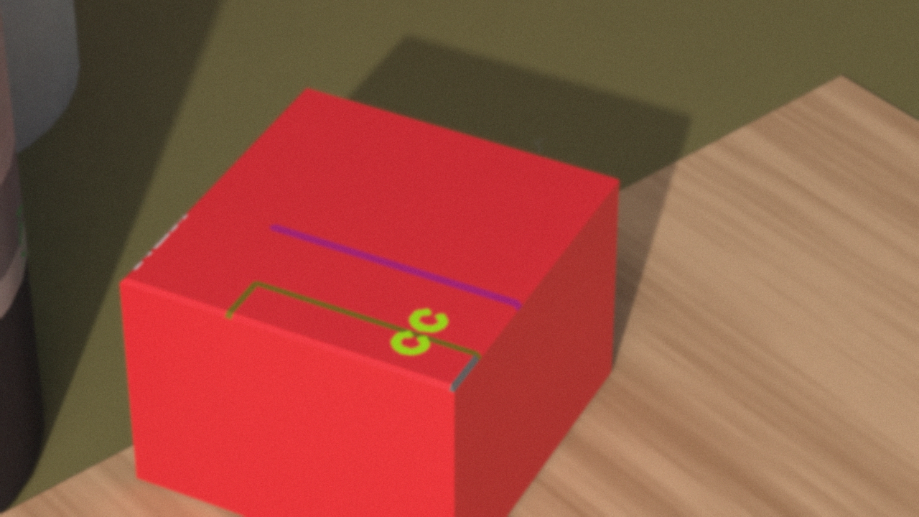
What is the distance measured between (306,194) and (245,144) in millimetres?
98

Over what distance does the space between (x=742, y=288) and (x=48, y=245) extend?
0.456 ft

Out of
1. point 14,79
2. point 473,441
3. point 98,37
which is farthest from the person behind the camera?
point 98,37

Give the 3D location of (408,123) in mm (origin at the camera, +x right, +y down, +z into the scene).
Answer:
(-9, -25, 561)

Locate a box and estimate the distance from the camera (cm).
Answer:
(370,321), 51.5 cm

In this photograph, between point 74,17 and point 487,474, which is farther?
point 74,17

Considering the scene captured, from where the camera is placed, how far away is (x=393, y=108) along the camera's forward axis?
2.131 ft

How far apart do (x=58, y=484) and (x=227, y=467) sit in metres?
0.035

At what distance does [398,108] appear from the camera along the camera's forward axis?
0.649 metres

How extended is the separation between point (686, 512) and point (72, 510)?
110 millimetres

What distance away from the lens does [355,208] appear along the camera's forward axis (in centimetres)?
54.1

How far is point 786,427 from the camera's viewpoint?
0.565m

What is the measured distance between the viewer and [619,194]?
622mm

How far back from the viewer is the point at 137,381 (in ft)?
1.763

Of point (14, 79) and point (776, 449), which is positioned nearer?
point (776, 449)

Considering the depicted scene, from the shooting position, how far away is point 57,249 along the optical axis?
24.03 inches

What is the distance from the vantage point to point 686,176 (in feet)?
2.058

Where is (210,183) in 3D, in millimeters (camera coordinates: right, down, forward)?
(-51, -15, 628)
